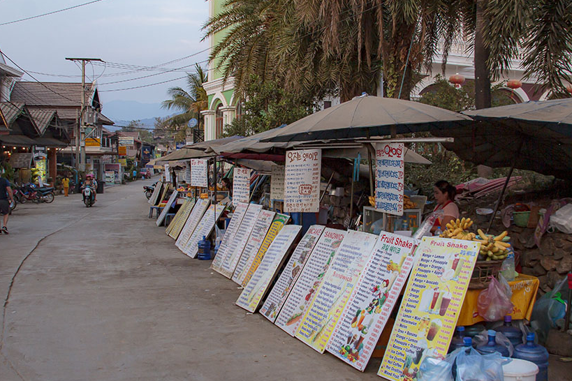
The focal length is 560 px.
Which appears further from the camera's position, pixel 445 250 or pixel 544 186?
pixel 544 186

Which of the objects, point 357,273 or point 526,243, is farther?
point 526,243

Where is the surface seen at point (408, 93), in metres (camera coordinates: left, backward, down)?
(-2.93, -13.39, -2.30)

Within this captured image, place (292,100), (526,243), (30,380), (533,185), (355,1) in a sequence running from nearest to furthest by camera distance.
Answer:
(30,380)
(526,243)
(533,185)
(355,1)
(292,100)

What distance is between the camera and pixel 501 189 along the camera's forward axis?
29.7ft

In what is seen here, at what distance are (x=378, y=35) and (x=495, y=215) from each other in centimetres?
603

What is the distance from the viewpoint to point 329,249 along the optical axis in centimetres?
642

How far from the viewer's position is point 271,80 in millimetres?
17164

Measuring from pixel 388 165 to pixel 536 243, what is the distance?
2.43 metres

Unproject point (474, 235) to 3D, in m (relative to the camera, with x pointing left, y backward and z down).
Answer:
(-1.80, -5.35, 0.43)

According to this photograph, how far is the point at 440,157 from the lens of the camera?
1175 centimetres

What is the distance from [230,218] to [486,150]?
5626 millimetres

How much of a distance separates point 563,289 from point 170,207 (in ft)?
47.7

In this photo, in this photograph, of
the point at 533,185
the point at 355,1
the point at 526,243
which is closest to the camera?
the point at 526,243

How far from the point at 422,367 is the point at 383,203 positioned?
6.56ft

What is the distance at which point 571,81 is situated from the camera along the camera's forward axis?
836 cm

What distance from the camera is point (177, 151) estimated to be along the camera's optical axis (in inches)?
636

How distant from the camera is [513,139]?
7.55m

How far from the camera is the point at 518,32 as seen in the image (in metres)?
8.27

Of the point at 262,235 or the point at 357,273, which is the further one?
the point at 262,235

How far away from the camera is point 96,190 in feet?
139

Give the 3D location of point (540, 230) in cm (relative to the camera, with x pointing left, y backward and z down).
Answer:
(-315, -690, 50)

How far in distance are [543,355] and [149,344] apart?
12.6 ft
